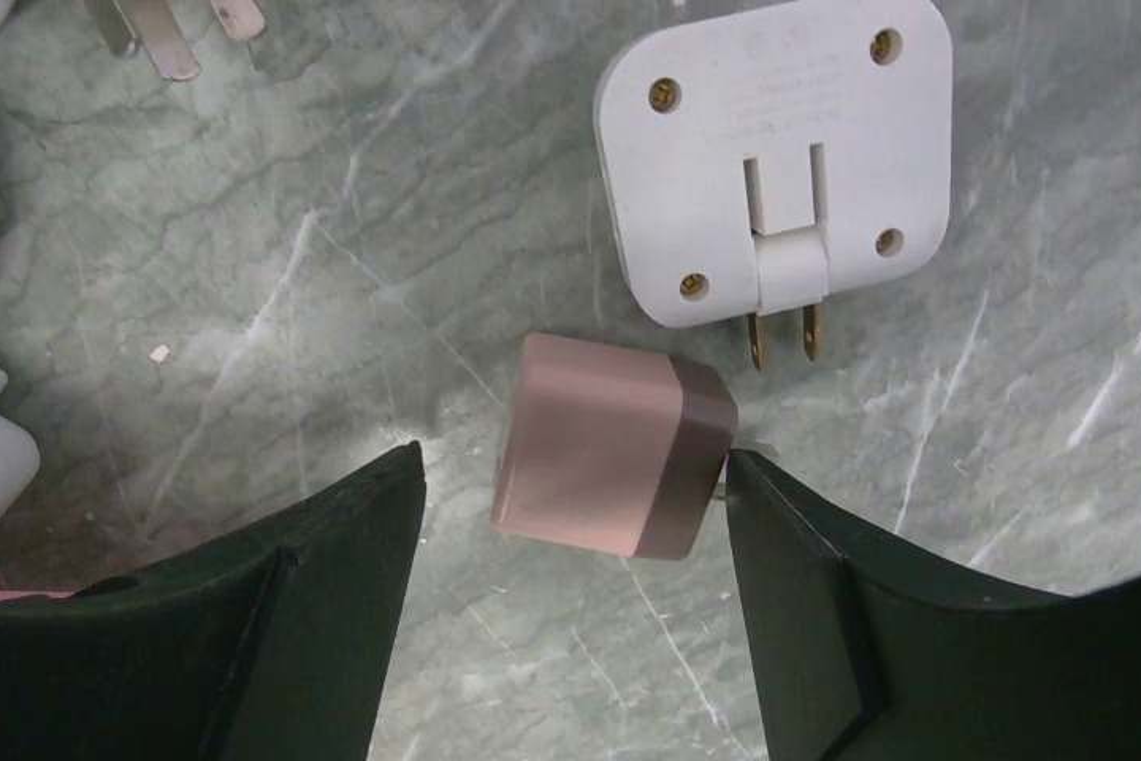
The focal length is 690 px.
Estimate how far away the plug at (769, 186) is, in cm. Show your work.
True span ≈ 6.5 cm
Endpoints: (613, 218), (950, 151)
Apparent span = sqrt((950 - 613)^2 + (218 - 151)^2) = 344 px
Distance = focal length * true span / apparent span = 690 * 6.5 / 344 = 13.0 cm
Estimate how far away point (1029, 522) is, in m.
0.195
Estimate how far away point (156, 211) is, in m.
0.134
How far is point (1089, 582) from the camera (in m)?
0.209
